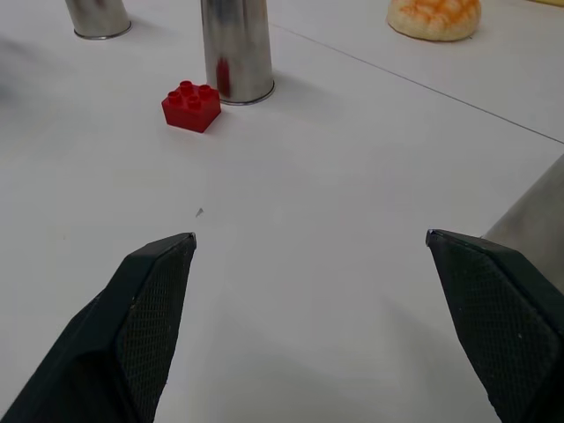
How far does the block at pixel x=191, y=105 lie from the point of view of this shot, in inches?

Estimated at 9.6 inches.

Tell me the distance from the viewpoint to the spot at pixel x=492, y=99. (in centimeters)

The camera is 28.8 centimeters from the spot at pixel x=492, y=99.

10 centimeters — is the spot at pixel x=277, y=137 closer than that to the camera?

no

